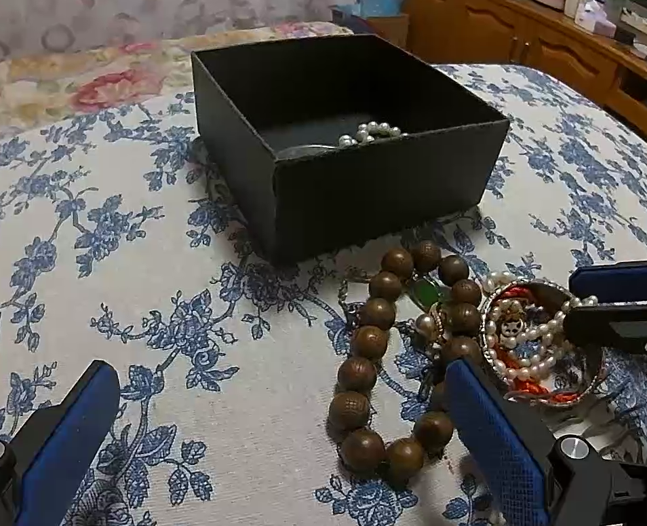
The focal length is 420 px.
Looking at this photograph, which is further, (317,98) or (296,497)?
(317,98)

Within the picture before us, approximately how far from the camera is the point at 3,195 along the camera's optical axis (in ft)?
0.651

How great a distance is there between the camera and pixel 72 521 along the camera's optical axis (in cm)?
9.8

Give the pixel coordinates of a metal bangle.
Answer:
[532, 341]

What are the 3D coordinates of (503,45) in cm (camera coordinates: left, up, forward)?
(-70.6, 81.0, 132.7)

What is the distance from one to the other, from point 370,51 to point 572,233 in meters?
0.177

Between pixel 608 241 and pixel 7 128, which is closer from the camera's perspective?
pixel 608 241

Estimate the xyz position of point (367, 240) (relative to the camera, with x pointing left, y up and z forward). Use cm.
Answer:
(-2.1, 1.1, 19.9)

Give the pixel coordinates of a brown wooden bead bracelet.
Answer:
(369, 368)

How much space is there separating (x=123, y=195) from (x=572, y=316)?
0.738 ft

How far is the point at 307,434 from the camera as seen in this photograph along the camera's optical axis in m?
0.133

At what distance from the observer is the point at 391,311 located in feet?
0.520

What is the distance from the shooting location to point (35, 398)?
124 millimetres

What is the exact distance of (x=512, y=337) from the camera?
156 millimetres

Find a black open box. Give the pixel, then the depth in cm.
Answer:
[352,185], 16.4 cm

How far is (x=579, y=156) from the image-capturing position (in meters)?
0.290

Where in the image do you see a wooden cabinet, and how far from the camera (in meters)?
(521,22), 1.217 meters

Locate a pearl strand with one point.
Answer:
[369, 134]

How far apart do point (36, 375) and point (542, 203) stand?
0.934 feet

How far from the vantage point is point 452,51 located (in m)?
1.567

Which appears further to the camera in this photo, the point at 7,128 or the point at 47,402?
the point at 7,128

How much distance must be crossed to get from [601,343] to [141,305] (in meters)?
0.186

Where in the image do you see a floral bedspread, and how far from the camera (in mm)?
(94, 77), 967 mm
